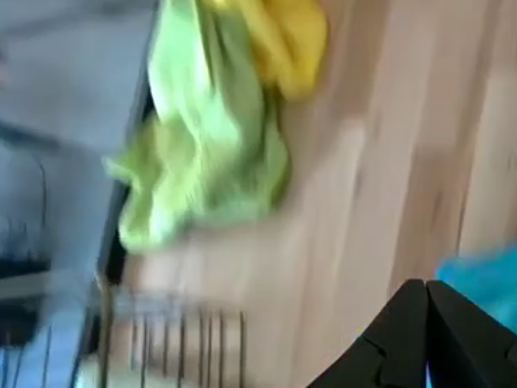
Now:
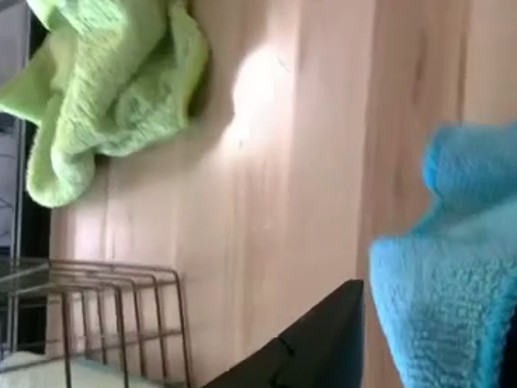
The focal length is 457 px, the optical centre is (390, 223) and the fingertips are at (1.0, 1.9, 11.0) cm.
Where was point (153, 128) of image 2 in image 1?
[243, 210]
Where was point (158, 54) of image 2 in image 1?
[254, 159]
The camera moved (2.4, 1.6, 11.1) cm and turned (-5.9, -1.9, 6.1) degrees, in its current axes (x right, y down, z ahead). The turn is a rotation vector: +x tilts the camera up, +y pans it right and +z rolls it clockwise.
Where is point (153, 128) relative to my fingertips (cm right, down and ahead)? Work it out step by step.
Same point in image 1: (243, 210)
Lens distortion: small
Without the rotation = (243, 210) rotated by (5.9, 1.9, -6.1) degrees = (256, 178)
Shift in x = 256 - 153 = 103 px
Pixels from centre = 256 - 390 = -134 px
Depth = (focal length * move right - pixels from centre * move ahead) / shift = (457 * 2.4 - (-134) * 11.1) / 103 = (1096.8 - (-1487.4)) / 103 = 2584.2 / 103 = 25.1 cm
Right of the camera = (x - centre x) * depth / focal length = (153 - 390) * 25.1 / 457 = -13.0 cm
Down from the camera = (y - centre y) * depth / focal length = (128 - 223) * 25.1 / 457 = -5.2 cm
Offset = (right, down, depth) - fingertips = (-13.0, -5.2, 25.1) - (1.0, 1.9, 11.0) = (-14.0, -7.1, 14.1) cm
Between the fingers? no
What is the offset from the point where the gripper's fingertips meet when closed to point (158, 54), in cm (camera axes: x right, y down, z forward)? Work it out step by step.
Same point in image 1: (254, 159)
Lens distortion: small
Without the rotation = (254, 159) rotated by (5.9, 1.9, -6.1) degrees = (259, 125)
Shift in x = 259 - 158 = 101 px
Pixels from centre = 259 - 390 = -131 px
Depth = (focal length * move right - pixels from centre * move ahead) / shift = (457 * 2.4 - (-131) * 11.1) / 101 = (1096.8 - (-1454.1)) / 101 = 2550.9 / 101 = 25.3 cm
Right of the camera ~ -13.1 cm
Down from the camera ~ -9.4 cm
Offset = (right, down, depth) - fingertips = (-13.1, -9.4, 25.3) - (1.0, 1.9, 11.0) = (-14.1, -11.3, 14.3) cm
Between the fingers? no
